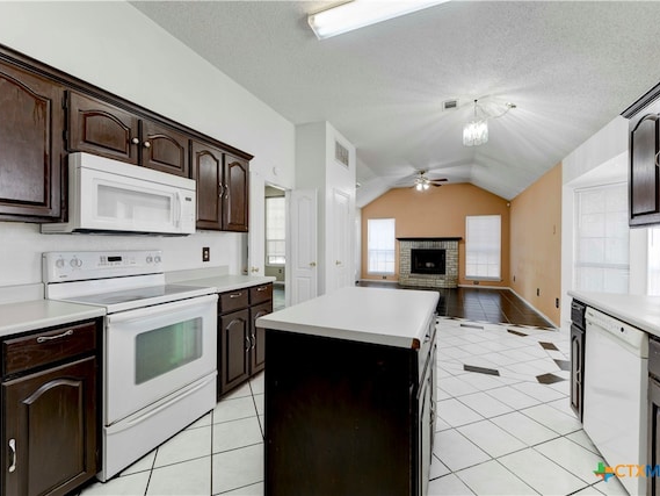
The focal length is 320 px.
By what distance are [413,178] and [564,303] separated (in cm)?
467

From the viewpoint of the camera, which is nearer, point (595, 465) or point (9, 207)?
point (9, 207)

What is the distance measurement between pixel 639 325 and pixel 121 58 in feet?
11.0

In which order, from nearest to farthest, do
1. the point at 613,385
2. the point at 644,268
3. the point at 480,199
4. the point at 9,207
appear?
1. the point at 9,207
2. the point at 613,385
3. the point at 644,268
4. the point at 480,199

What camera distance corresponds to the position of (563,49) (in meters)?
2.38

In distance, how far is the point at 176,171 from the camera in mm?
2291

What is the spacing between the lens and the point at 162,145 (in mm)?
2184

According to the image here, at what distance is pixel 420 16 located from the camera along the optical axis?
2262 millimetres

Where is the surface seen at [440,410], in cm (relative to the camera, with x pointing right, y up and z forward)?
(82, -122, 242)

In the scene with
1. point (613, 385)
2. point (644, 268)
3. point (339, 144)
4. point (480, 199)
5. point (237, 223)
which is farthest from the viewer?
point (480, 199)

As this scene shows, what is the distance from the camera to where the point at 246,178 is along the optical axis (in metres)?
3.05

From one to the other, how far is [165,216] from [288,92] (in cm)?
204

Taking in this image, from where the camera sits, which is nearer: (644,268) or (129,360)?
(129,360)

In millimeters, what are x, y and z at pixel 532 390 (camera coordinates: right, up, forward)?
(1715, -1207, 2756)

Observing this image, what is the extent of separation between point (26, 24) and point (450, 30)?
8.68 feet

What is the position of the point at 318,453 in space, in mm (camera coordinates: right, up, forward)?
(-47, -804, 1251)

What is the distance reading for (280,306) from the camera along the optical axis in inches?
202

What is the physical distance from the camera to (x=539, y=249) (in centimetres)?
577

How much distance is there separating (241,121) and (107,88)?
1.42 m

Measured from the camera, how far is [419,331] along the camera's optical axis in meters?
1.16

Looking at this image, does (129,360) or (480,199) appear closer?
(129,360)

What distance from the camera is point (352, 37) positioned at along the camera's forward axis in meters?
2.51

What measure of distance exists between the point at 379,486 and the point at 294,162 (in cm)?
385
